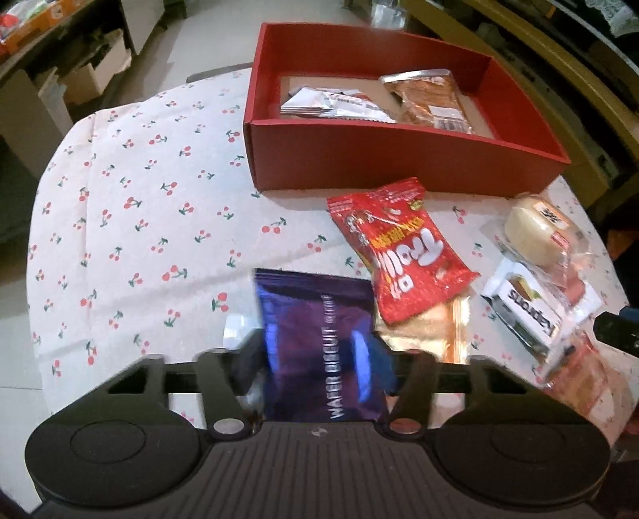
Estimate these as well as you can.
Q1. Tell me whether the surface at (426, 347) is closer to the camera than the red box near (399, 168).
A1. Yes

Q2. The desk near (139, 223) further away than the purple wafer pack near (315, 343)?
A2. Yes

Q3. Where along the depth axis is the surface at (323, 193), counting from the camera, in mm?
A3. The depth is 231 mm.

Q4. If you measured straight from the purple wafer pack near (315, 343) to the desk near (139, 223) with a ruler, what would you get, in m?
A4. Just about 0.175 m.

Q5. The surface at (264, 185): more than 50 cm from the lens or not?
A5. No

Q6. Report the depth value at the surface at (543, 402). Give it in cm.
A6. Close to 5.8 cm.

